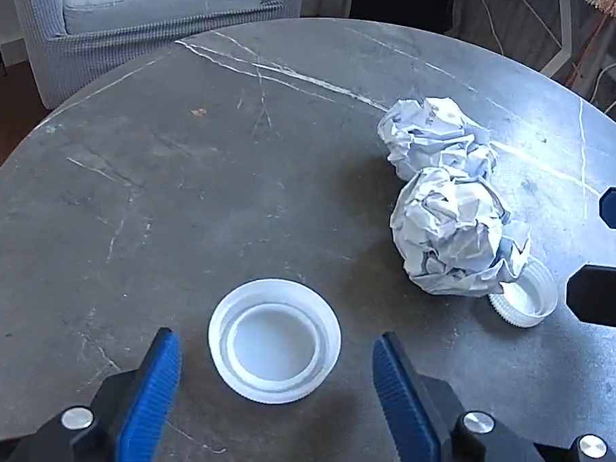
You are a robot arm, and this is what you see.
Query: Which side of the smaller ribbed white cap at (525, 301) do I nudge, left or right, so it ends up farther from the middle of the image?
Result: left
Query: Pulling the smaller ribbed white cap at (525, 301) to centre it in the picture: is the leading edge its left or right side?
Result: left
